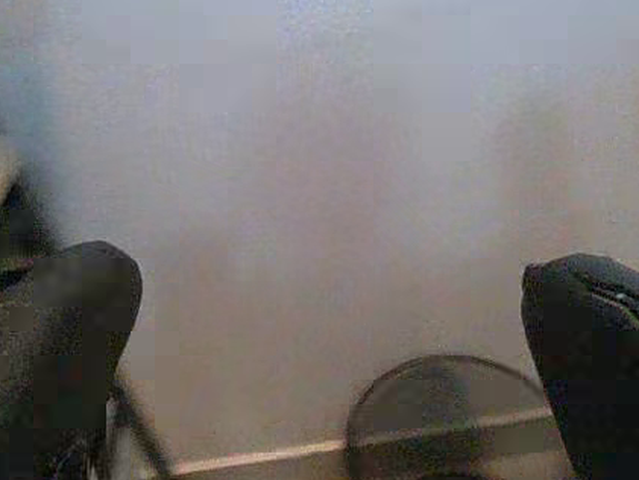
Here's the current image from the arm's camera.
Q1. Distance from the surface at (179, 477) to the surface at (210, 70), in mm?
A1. 615 millimeters.

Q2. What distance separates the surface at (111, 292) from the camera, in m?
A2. 0.086 meters.

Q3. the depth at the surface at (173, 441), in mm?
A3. 863 millimeters.

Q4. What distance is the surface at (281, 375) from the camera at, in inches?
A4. 31.8 inches.

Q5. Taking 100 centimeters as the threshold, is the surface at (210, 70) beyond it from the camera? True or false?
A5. False.

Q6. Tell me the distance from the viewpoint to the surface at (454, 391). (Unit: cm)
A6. 84.2 centimeters.

